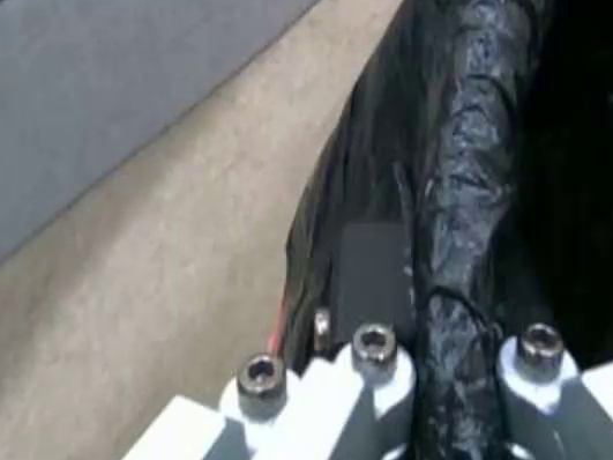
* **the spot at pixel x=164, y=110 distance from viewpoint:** 60.9 cm
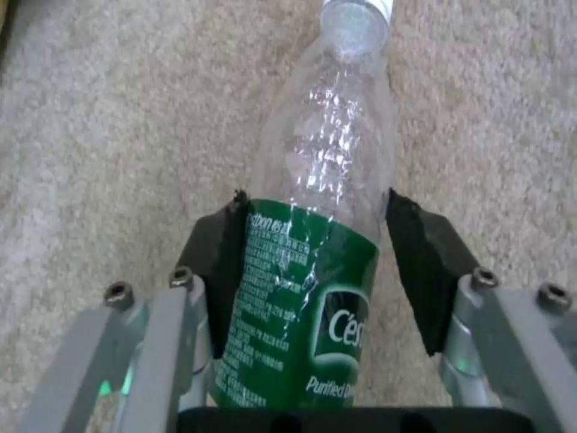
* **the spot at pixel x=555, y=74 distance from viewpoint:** 16.9 cm
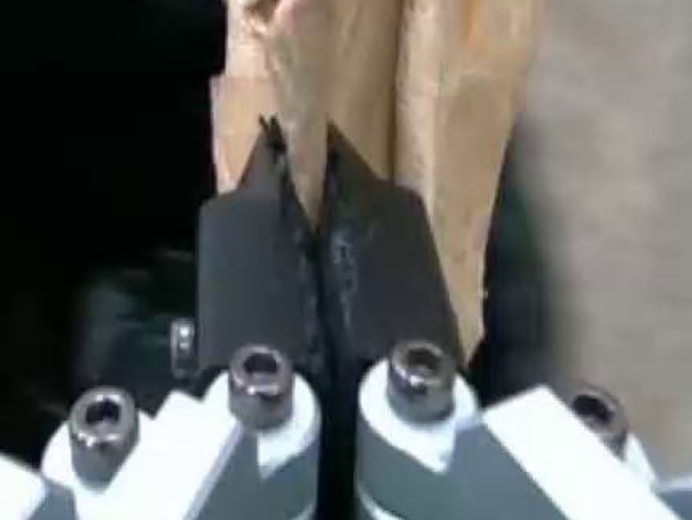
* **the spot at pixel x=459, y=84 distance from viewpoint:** 15.2 cm
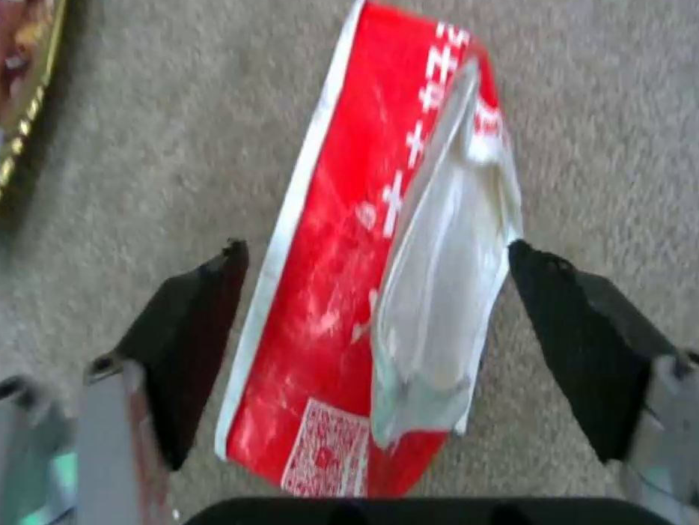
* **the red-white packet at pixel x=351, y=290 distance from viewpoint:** 14.8 cm
